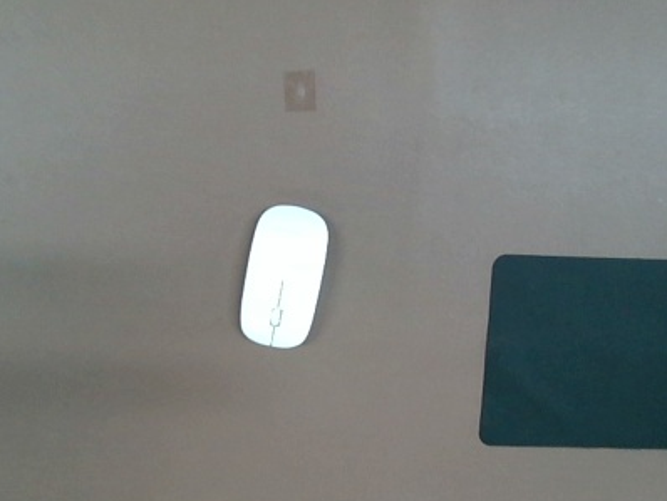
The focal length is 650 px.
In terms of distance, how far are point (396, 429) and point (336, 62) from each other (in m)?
0.300

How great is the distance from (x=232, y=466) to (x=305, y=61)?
1.099 feet

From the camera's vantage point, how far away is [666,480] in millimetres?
558

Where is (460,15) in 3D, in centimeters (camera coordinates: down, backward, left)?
(-17.5, -50.2, -9.4)

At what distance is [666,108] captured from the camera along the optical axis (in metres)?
0.518

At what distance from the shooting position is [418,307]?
1.735 ft

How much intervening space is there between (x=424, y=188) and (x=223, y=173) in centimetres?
15.7

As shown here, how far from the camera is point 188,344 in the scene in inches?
20.63

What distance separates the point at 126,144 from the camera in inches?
19.78

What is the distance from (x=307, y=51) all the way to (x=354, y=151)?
3.25 inches

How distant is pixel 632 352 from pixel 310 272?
27.6 cm

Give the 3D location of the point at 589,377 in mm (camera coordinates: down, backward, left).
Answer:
(107, -542, -214)

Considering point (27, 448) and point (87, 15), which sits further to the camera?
point (27, 448)

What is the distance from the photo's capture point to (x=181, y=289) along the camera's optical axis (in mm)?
518

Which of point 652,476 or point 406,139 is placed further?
point 652,476

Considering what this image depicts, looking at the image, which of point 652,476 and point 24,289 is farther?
point 652,476

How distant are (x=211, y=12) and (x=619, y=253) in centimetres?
36.9

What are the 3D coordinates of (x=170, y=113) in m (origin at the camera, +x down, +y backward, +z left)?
(-0.104, -0.501, 0.125)

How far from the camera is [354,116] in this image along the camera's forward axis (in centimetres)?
50.8

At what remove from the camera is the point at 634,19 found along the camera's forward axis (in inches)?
20.01

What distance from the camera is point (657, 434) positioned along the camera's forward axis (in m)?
0.551
